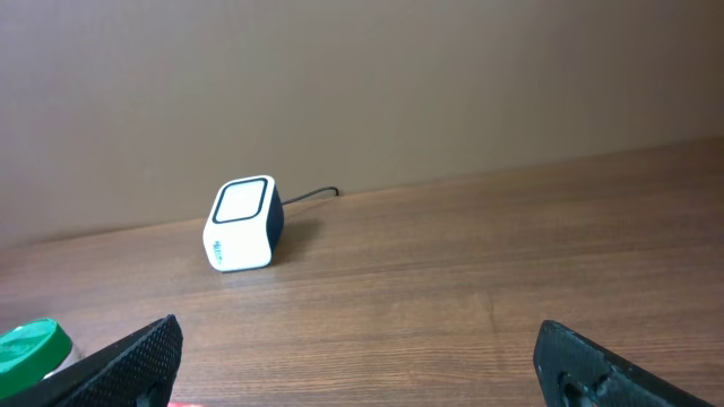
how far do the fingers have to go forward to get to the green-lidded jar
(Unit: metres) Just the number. 0.139
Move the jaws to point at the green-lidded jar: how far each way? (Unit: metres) left by 0.254, then down by 0.157
